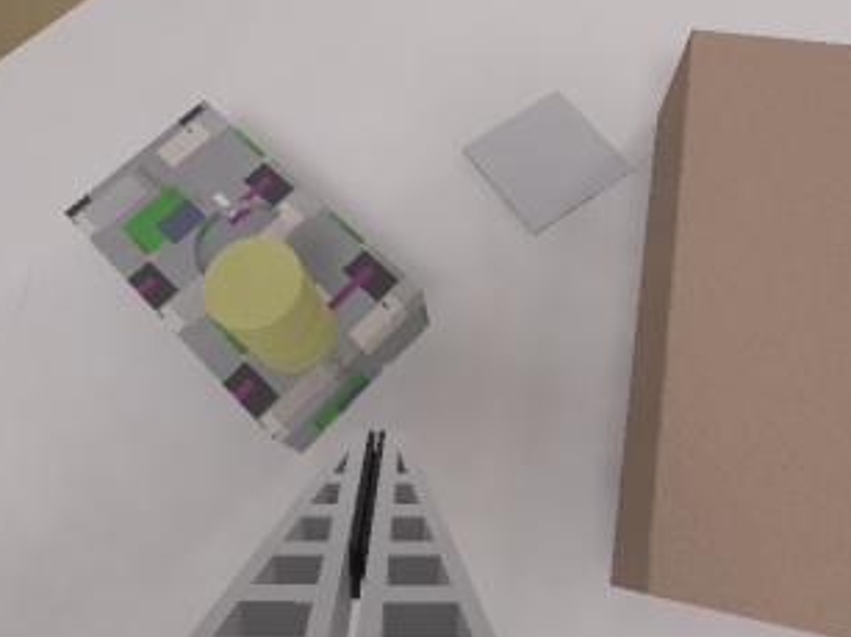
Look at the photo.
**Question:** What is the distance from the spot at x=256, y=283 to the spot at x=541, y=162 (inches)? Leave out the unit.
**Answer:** 7

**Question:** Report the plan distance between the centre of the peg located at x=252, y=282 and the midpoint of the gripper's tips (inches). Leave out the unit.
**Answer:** 3

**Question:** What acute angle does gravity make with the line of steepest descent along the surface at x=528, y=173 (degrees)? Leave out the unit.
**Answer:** 90

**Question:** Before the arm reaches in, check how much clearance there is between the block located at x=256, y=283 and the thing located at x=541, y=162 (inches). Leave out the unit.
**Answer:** 3

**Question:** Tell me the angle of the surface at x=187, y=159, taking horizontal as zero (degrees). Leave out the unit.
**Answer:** 0

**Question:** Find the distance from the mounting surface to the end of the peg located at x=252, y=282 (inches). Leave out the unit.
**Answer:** 2

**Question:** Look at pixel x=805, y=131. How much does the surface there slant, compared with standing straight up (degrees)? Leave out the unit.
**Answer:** 90

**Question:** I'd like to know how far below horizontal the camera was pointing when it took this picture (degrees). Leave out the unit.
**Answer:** 70

